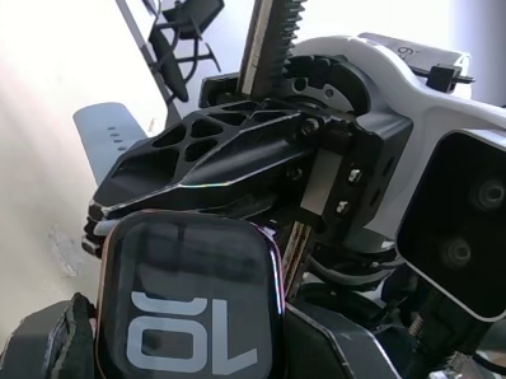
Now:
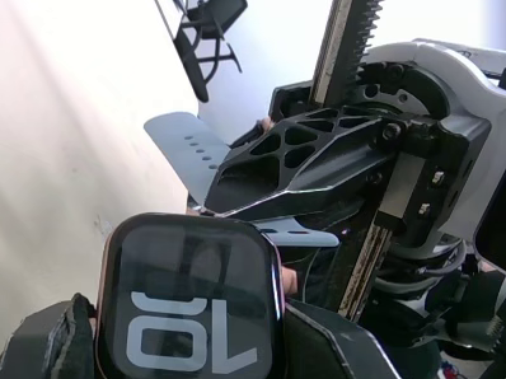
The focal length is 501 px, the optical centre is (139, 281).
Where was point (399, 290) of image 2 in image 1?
[362, 290]
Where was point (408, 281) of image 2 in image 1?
[371, 280]
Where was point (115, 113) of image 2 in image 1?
[65, 116]
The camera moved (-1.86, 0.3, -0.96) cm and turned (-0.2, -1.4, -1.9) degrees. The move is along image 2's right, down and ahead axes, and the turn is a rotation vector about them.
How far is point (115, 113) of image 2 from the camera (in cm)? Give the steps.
Same point in image 1: (65, 116)
Lens distortion: small
Without the rotation = (65, 116) rotated by (0.2, 1.4, 1.9) degrees = (83, 112)
Parallax in x = 83 − 115 = -32 px
Pixels from centre = 83 − 139 = -56 px
Depth = (focal length × move right − pixels from centre × move ahead) ÷ parallax = (501 × (-1.86) − (-56) × (-0.96)) ÷ (-32) = (-931.86 − 53.76) ÷ (-32) = -985.62 ÷ (-32) = 30.8 cm
